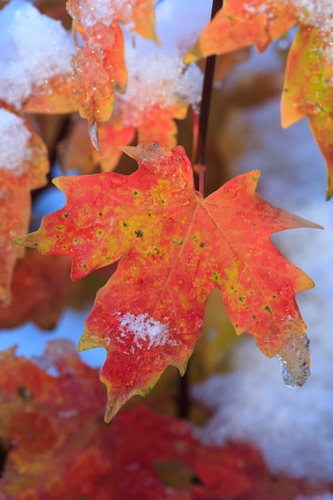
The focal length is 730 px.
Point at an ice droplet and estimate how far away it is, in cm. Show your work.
Location: (295, 362)
Opposite edges: (291, 388), (298, 337)
Span in pixels = √((298 − 291)² + (388 − 337)²) = 51 px
Physical span ≈ 1.6 cm
Depth = focal length × physical span / span in pixels = 730 × 1.6 / 51 = 22.9 cm
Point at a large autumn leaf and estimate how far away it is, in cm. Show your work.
Location: (176, 267)
Opposite edges: (51, 214), (305, 329)
Span in pixels = √((305 − 51)² + (329 − 214)²) = 279 px
Physical span ≈ 8.7 cm
Depth = focal length × physical span / span in pixels = 730 × 8.7 / 279 = 22.8 cm
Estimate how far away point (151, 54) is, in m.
0.282
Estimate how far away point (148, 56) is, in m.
0.281
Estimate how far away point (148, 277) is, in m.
0.228
